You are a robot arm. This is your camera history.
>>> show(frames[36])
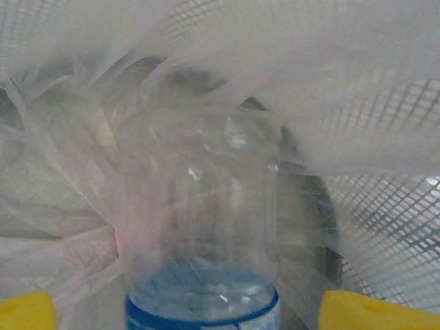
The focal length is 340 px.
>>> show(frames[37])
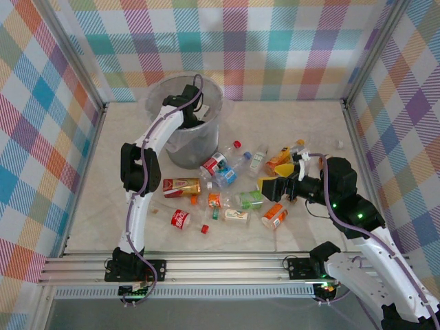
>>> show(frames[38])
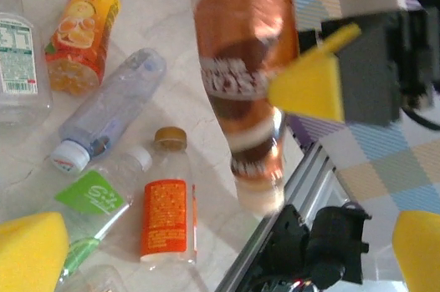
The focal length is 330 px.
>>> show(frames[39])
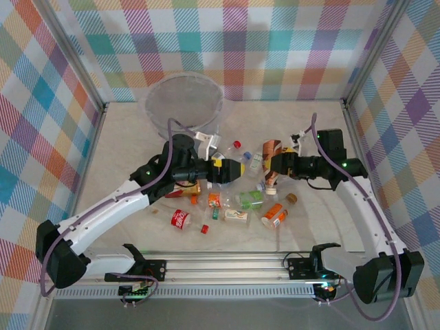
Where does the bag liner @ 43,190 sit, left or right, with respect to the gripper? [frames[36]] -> Left
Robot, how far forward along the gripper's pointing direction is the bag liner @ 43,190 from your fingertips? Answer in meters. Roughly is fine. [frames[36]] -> Around 0.08 meters
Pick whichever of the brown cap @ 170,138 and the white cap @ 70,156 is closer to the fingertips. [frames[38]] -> The white cap
